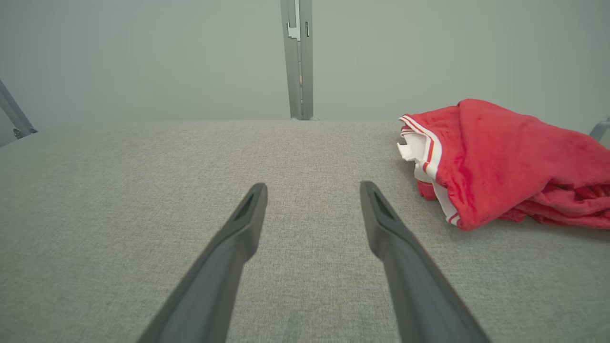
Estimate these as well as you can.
Q1. How far away from the viewer does pixel column 48, row 68 sit?
(A) 1414 mm
(B) 692 mm
A1. B

Q2. Judging from the image, how far is the garment seen at column 505, row 162 from pixel column 48, row 68?
(A) 600 mm
(B) 313 mm
(C) 1149 mm
A2. C

Q3. The garment seen at column 505, row 162 — depth?
(A) 319 mm
(B) 205 mm
A3. B

Q4. From where this photo was taken, how far away is pixel column 428, row 133?
(A) 154 mm
(B) 276 mm
A4. B

Q5. Depth ordering question: pixel column 565, row 136 in front of pixel column 250, row 152 relative to the camera?
(A) Yes
(B) No
A5. A

